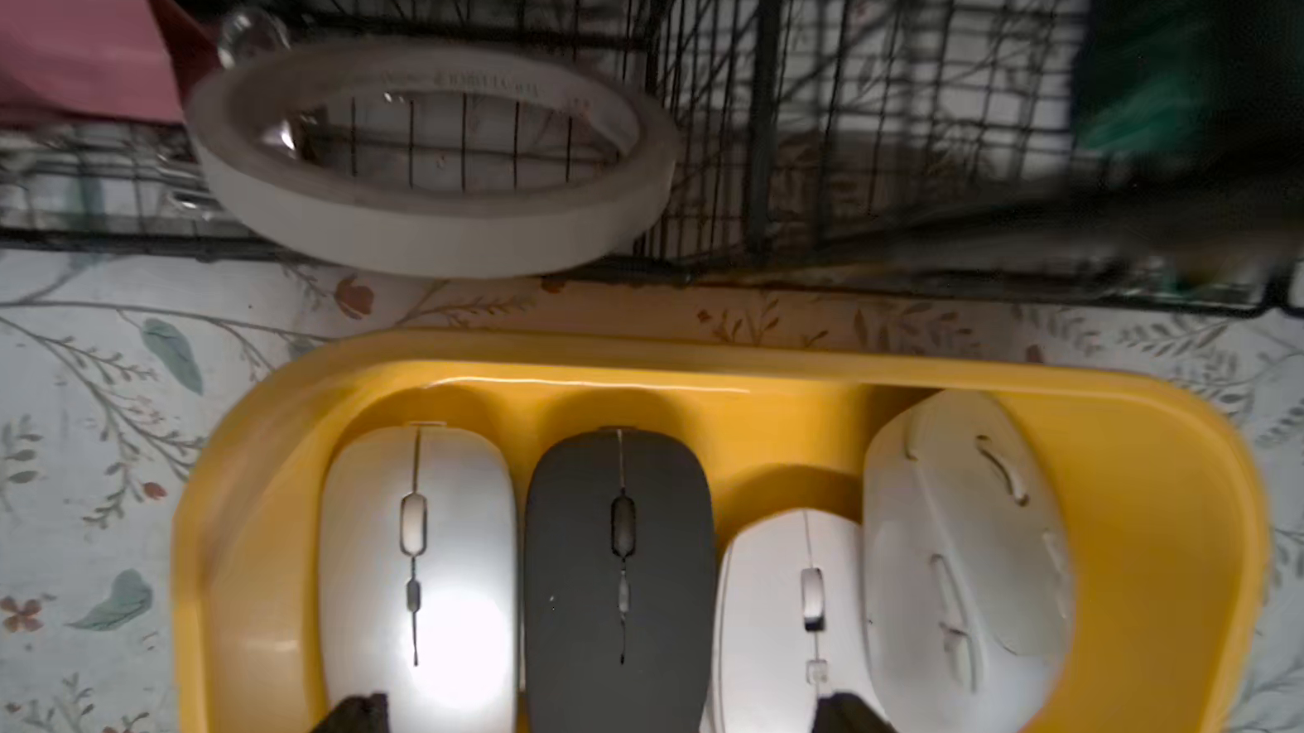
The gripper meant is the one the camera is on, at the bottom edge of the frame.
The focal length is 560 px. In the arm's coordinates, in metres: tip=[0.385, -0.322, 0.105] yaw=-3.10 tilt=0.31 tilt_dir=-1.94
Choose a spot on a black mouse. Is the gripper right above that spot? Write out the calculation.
Black mouse: at (621, 600)
Going straight down, the gripper lands at: (563, 555)
Gap right in the picture ≈ 0.016 m
Gap up in the picture ≈ -0.013 m
Picture right, in the arm's axes = (cos(yaw), sin(yaw)) = (cos(-3.10), sin(-3.10)) = (-0.999, -0.042)
Picture up, in the arm's axes = (-sin(yaw), cos(yaw)) = (0.042, -0.999)
Move = gap right * picture right + gap up * picture up = 0.016 * (-0.999, -0.042) + (-0.013) * (0.042, -0.999) = (-0.017, 0.012) m
Goal = tip + move = (0.385, -0.322) + (-0.017, 0.012) = (0.368, -0.310) m
Length of the move = sqrt((-0.017)^2 + 0.012^2) = 0.021 m
Lined up (within 0.02 m)? 0.021 >= 0.02, so no
